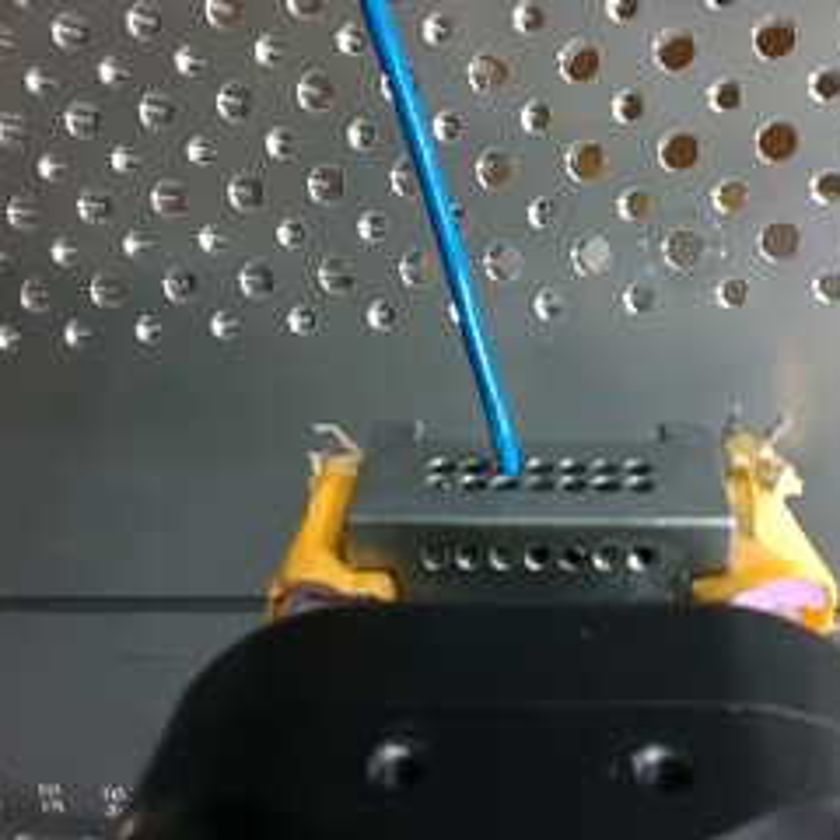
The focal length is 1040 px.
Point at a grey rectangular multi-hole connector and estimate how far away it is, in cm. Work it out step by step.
Location: (593, 530)
Opposite edges: (351, 512), (729, 512)
Size in the image = 729 - 351 = 378 px
Actual size ≈ 4.3 cm
Depth = focal length · actual size / size in the image = 1040 · 4.3 / 378 = 11.8 cm
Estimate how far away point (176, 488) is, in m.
0.26
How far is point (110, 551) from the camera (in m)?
0.27
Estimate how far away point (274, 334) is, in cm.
24.9
